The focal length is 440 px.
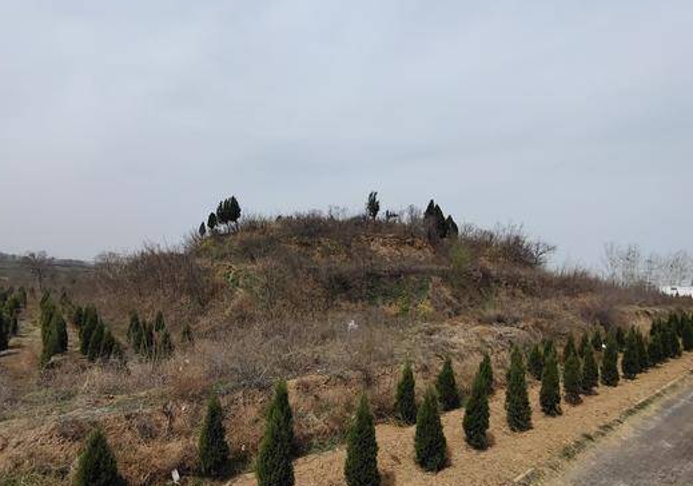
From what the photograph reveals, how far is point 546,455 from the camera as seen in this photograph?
674cm

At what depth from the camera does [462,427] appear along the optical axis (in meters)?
7.37

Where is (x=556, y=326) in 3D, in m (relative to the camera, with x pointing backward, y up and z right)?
(-16.63, -3.15, 7.81)

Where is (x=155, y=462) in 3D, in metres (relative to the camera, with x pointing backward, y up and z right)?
(-6.02, -3.10, -2.69)

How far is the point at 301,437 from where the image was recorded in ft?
23.7

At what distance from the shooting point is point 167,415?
682cm

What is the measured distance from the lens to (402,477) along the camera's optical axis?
6033mm

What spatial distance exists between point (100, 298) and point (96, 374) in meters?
14.8

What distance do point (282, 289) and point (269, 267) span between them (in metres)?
1.28

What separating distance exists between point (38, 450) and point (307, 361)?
5.16m

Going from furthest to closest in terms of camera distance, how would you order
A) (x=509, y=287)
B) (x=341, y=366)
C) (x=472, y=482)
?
(x=509, y=287), (x=341, y=366), (x=472, y=482)

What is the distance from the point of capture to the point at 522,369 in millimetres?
8171

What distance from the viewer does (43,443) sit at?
5.76m

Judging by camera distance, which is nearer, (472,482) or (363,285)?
(472,482)

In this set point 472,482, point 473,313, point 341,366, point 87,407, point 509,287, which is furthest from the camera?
point 509,287

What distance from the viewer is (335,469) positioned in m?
6.19

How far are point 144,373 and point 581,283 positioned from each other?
26.7 m

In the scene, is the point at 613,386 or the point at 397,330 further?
the point at 397,330

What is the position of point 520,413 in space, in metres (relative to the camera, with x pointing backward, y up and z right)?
(-7.91, -3.05, 3.09)

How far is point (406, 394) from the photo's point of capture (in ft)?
26.7

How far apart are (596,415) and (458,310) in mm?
10559

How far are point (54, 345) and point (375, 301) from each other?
12120 mm

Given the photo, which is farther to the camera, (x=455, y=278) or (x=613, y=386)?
(x=455, y=278)
